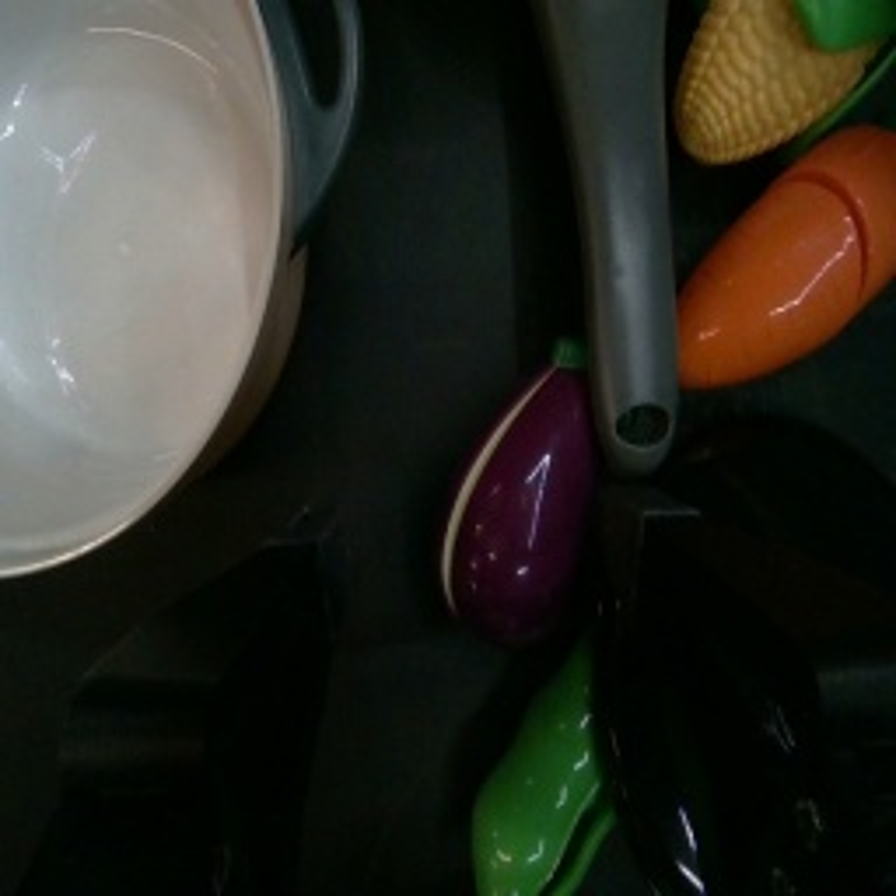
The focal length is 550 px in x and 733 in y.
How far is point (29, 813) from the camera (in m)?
0.162
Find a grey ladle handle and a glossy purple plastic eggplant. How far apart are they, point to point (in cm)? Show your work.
Grey ladle handle: at (603, 57), depth ≈ 12.9 cm
Glossy purple plastic eggplant: at (519, 516), depth ≈ 14.3 cm
Gap in the image plane ≈ 8.4 cm
Depth gap = 14.3 - 12.9 = 1.4 cm
Distance = sqrt(gap in the image plane^2 + depth gap^2) = sqrt(8.4^2 + 1.4^2) = 8.5 cm
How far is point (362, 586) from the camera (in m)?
0.170
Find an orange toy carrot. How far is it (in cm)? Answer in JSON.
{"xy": [817, 246], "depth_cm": 14.1}
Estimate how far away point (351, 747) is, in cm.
17.0
